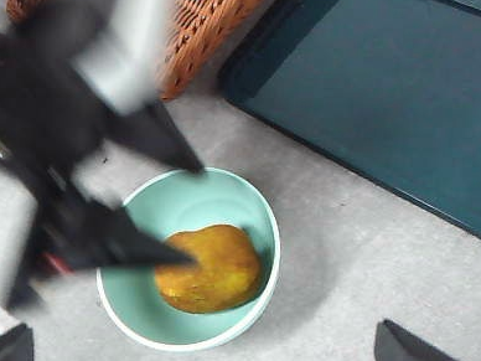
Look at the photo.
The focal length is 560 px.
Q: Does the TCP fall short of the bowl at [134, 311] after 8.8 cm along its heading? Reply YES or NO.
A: YES
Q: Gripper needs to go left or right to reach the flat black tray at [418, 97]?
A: In the photo, the flat black tray at [418, 97] is found to the right of the gripper.
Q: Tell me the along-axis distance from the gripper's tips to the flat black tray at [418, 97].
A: The remaining forward travel before the fingers are even with the flat black tray at [418, 97] is 29.6 cm.
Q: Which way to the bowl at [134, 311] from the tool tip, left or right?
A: With the gripper as reference, the bowl at [134, 311] sits to the left.
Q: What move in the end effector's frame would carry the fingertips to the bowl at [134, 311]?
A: The TCP reaches the bowl at [134, 311] after a tool-frame translation of 4.6 cm to the left, 12.2 cm down and 20.6 cm forward.
